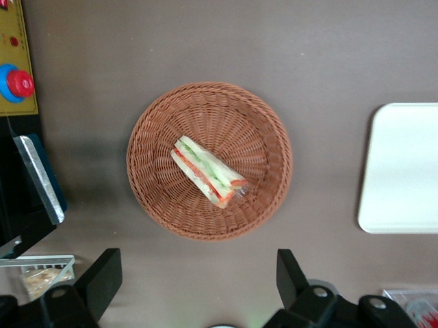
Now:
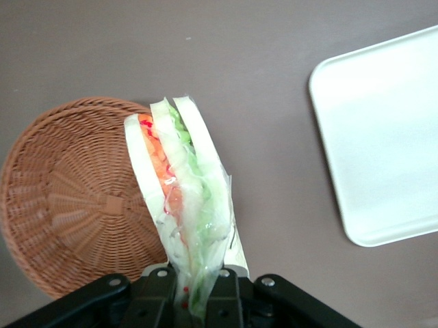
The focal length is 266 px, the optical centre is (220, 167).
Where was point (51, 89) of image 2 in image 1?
[182, 58]
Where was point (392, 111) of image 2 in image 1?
[419, 149]
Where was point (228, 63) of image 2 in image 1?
[324, 82]
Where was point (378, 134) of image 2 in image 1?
[403, 162]
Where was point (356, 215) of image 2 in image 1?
[368, 210]
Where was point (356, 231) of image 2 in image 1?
[364, 220]
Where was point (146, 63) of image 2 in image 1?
[264, 62]
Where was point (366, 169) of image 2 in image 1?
[386, 182]
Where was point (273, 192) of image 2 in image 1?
[320, 181]
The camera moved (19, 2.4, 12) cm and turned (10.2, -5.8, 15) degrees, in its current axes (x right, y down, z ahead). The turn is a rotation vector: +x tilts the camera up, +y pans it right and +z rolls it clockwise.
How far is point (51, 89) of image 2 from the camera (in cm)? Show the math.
Match in image 1: (182, 58)
Lens distortion: small
Without the rotation = (182, 58) rotated by (-10.2, 5.8, -15) degrees = (191, 120)
Shift in x = 191 - 51 = 140 px
Pixels from centre = 191 - 220 = -29 px
Depth = (focal length * move right - pixels from centre * move ahead) / shift = (266 * 19 - (-29) * 12) / 140 = (5054 - (-348)) / 140 = 5402 / 140 = 38.6 cm
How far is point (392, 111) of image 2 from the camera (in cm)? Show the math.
Match in image 1: (419, 149)
Lens distortion: small
Without the rotation = (419, 149) rotated by (-10.2, 5.8, -15) degrees = (455, 138)
Shift in x = 455 - 392 = 63 px
Pixels from centre = 455 - 220 = 235 px
Depth = (focal length * move right - pixels from centre * move ahead) / shift = (266 * 19 - 235 * 12) / 63 = (5054 - 2820) / 63 = 2234 / 63 = 35.5 cm
